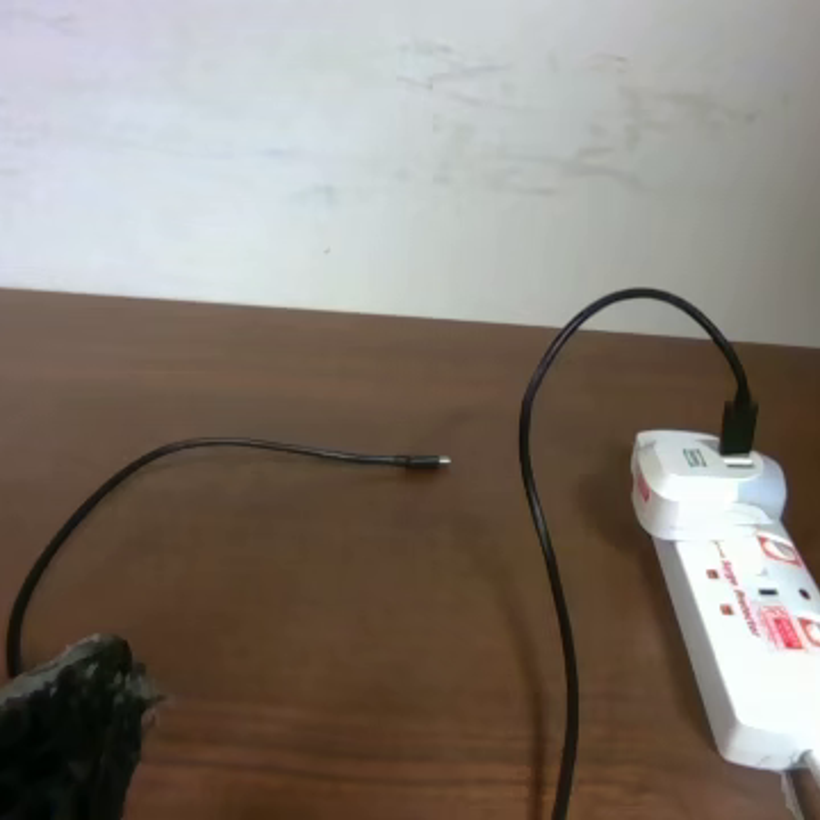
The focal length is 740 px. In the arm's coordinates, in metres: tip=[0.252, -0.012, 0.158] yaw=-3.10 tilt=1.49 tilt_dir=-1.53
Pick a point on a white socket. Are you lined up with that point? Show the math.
White socket: at (759, 627)
Going straight down, the gripper lands: below the image
Error right in the image: about 0.120 m
Error up in the image: about 0.162 m
Image right, in the arm's axes = (cos(yaw), sin(yaw)) = (cos(-3.10), sin(-3.10)) = (-0.999, -0.042)
Image up, in the arm's axes = (-sin(yaw), cos(yaw)) = (0.042, -0.999)
Move = error right * image right + error up * image up = 0.120 * (-0.999, -0.042) + 0.162 * (0.042, -0.999) = (-0.113, -0.167) m
New position = tip + move = (0.252, -0.012) + (-0.113, -0.167) = (0.139, -0.179) m
Length of the move = sqrt((-0.113)^2 + (-0.167)^2) = 0.202 m
Lined up (within 0.02 m)? 0.202 >= 0.02, so no
